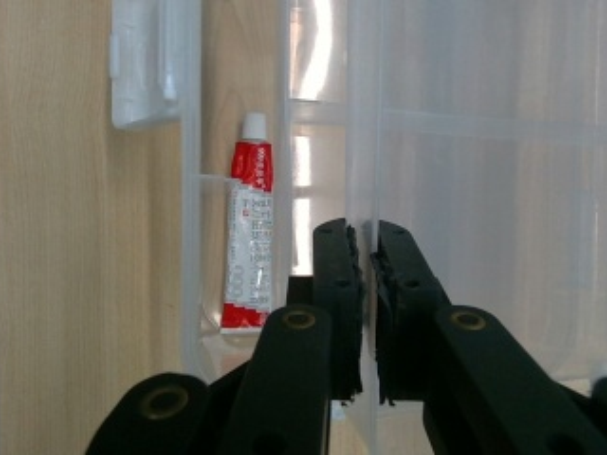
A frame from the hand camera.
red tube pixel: (x=247, y=236)
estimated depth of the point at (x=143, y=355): 9.9 in
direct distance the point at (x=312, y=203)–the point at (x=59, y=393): 7.4 in
